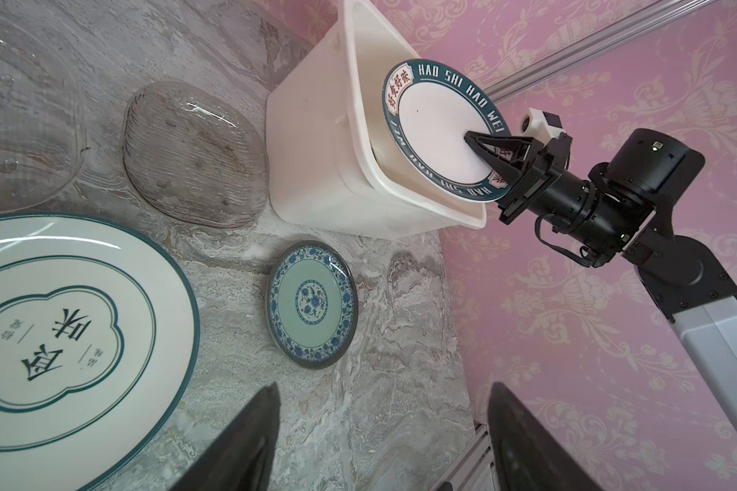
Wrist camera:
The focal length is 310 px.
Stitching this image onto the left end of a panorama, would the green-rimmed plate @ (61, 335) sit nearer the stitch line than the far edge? no
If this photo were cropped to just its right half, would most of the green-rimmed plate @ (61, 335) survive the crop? no
